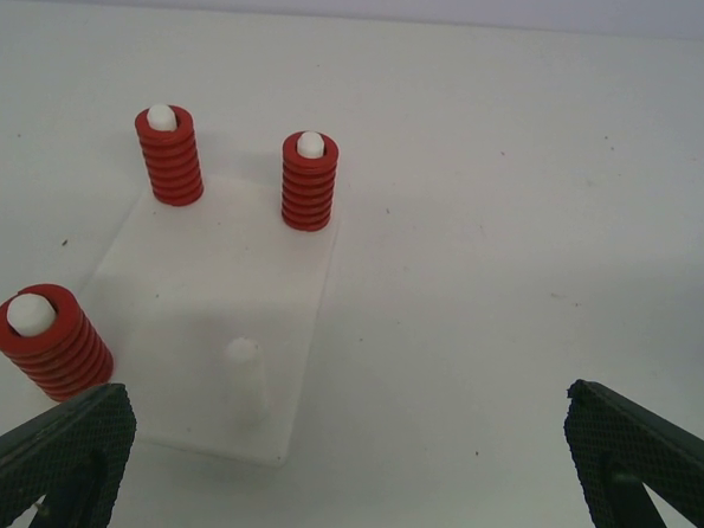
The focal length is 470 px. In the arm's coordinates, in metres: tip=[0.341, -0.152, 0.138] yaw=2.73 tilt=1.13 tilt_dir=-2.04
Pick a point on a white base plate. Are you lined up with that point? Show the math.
White base plate: at (192, 278)
Spot straight below the gripper: (311, 522)
Offset right in the picture ≈ -0.068 m
Offset up in the picture ≈ 0.114 m
Picture right, in the arm's axes = (cos(yaw), sin(yaw)) = (cos(2.73), sin(2.73)) = (-0.916, 0.400)
Picture up, in the arm's axes = (-sin(yaw), cos(yaw)) = (-0.400, -0.916)
Move = offset right × picture right + offset up × picture up = -0.068 × (-0.916, 0.400) + 0.114 × (-0.400, -0.916) = (0.017, -0.132) m
New position = tip + move = (0.341, -0.152) + (0.017, -0.132) = (0.358, -0.284) m
Length of the move = √(0.017² + (-0.132)²) = 0.133 m
Lined up (within 0.02 m)? 0.133 ≥ 0.02, so no
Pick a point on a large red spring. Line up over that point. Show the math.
Large red spring: at (65, 359)
Spot straight below the gripper: (311, 522)
Offset right in the picture ≈ -0.101 m
Offset up in the picture ≈ 0.048 m
Picture right, in the arm's axes = (cos(yaw), sin(yaw)) = (cos(2.73), sin(2.73)) = (-0.916, 0.400)
Picture up, in the arm's axes = (-sin(yaw), cos(yaw)) = (-0.400, -0.916)
Move = offset right × picture right + offset up × picture up = -0.101 × (-0.916, 0.400) + 0.048 × (-0.400, -0.916) = (0.073, -0.084) m
New position = tip + move = (0.341, -0.152) + (0.073, -0.084) = (0.414, -0.236) m
Length of the move = √(0.073² + (-0.084)²) = 0.111 m
Lined up before moving (within 0.02 m)? 0.111 ≥ 0.02, so no
